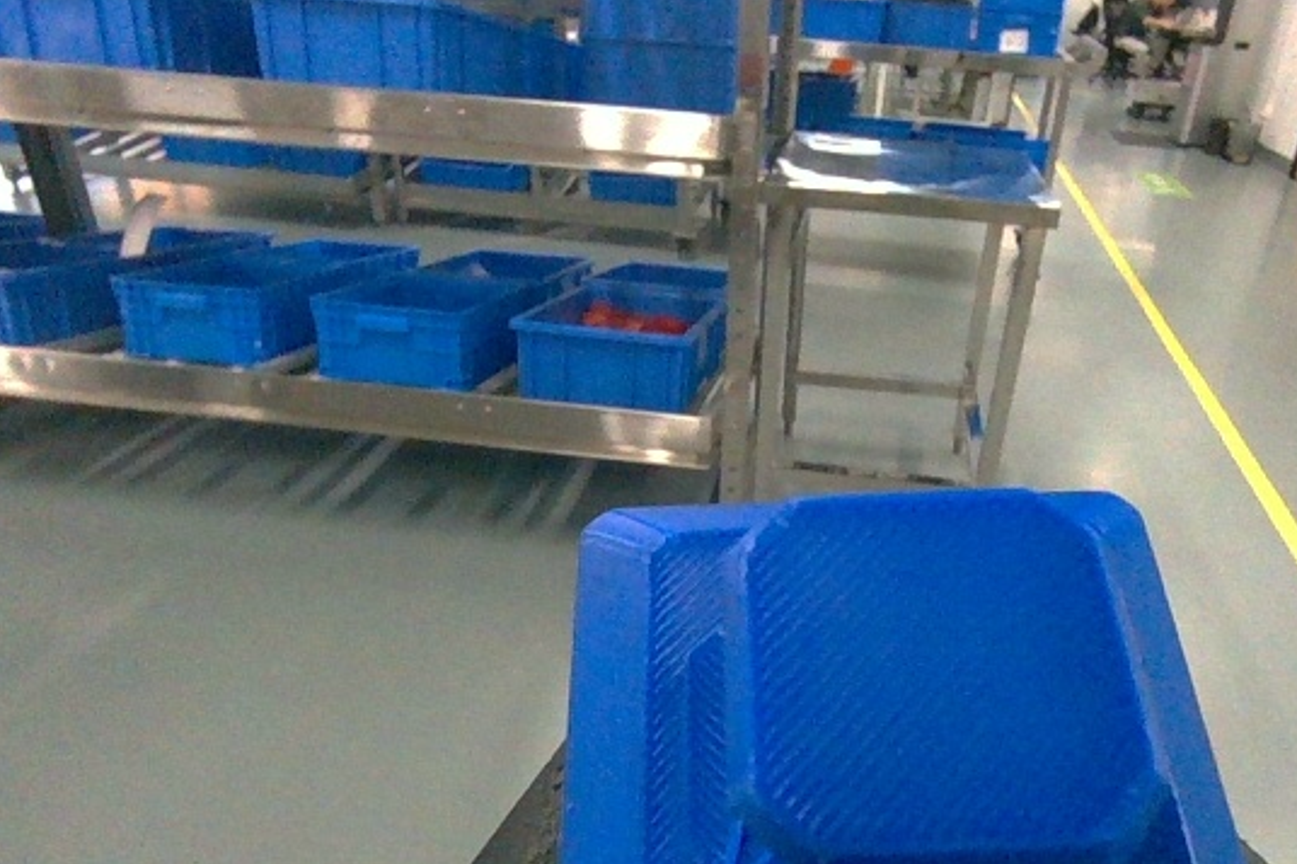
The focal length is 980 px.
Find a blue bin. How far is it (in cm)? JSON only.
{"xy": [903, 845], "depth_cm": 5.9}
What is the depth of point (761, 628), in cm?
6.4
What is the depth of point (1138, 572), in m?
0.07
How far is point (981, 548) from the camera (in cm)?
6.9
